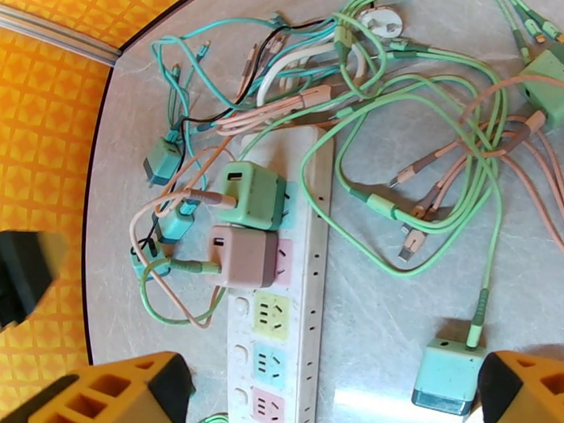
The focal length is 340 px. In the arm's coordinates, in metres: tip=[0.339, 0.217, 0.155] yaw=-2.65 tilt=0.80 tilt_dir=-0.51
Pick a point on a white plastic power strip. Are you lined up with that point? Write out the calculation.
White plastic power strip: pixel (274, 323)
Where the gripper would land if lowered vertically: (442, 299)
Error right in the image: about -0.118 m
Error up in the image: about -0.020 m
Image right, in the arm's axes = (cos(yaw), sin(yaw)) = (cos(-2.65), sin(-2.65)) = (-0.882, -0.472)
Image up, in the arm's axes = (-sin(yaw), cos(yaw)) = (0.472, -0.882)
Move = error right * image right + error up * image up = -0.118 * (-0.882, -0.472) + (-0.020) * (0.472, -0.882) = (0.095, 0.073) m
Target = tip + move = (0.339, 0.217) + (0.095, 0.073) = (0.434, 0.290) m
Distance to move = sqrt(0.095^2 + 0.073^2) = 0.120 m
Lined up (within 0.02 m)? 0.120 >= 0.02, so no
